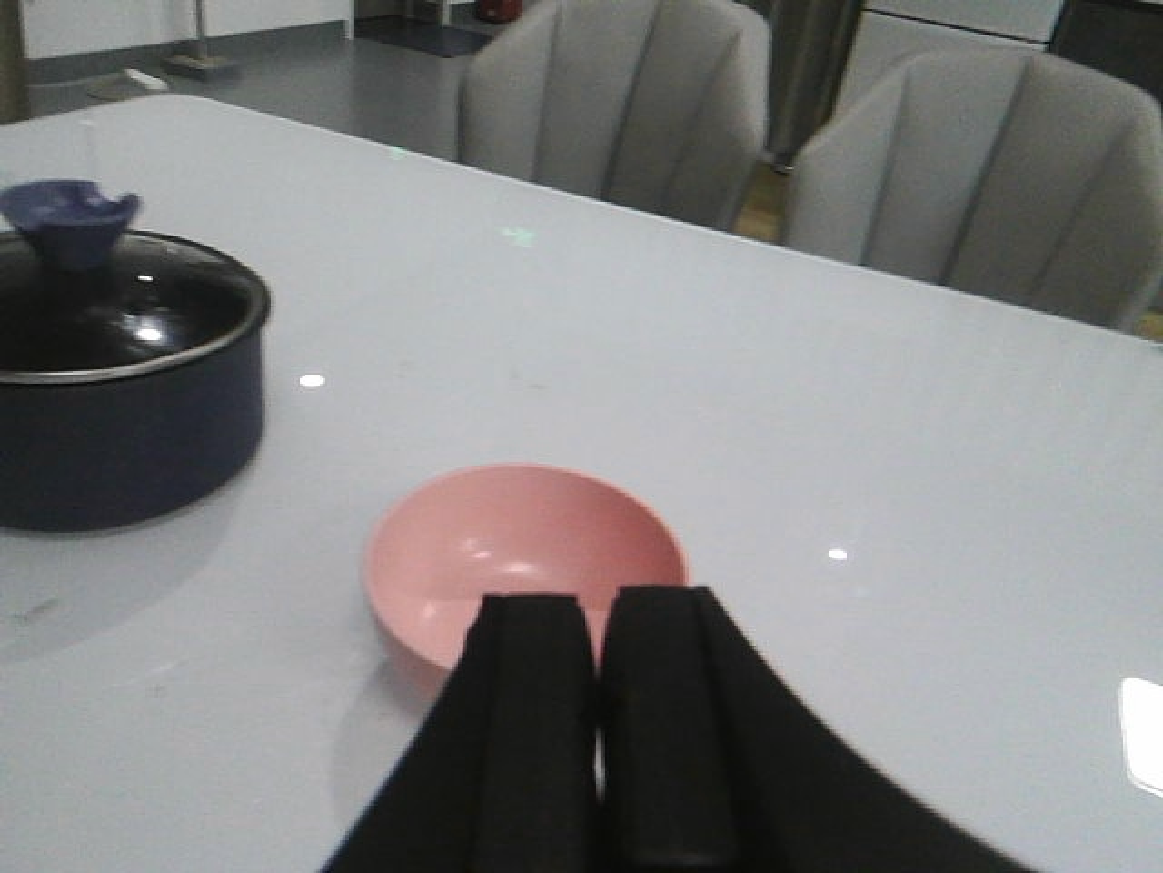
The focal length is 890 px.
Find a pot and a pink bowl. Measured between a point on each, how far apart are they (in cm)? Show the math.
Pot: pixel (131, 331), depth ≈ 40.9 cm
Pink bowl: pixel (502, 528), depth ≈ 41.8 cm
Gap across the image ≈ 19.0 cm
Depth gap = 41.8 − 40.9 = 0.9 cm
Total distance = √(gap across the image² + depth gap²) = √(19.0² + 0.9²) = 19.0 cm
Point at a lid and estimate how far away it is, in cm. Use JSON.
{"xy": [102, 304], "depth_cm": 41.8}
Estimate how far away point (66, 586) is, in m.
0.401
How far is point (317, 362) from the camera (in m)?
0.594
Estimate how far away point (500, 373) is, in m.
0.613
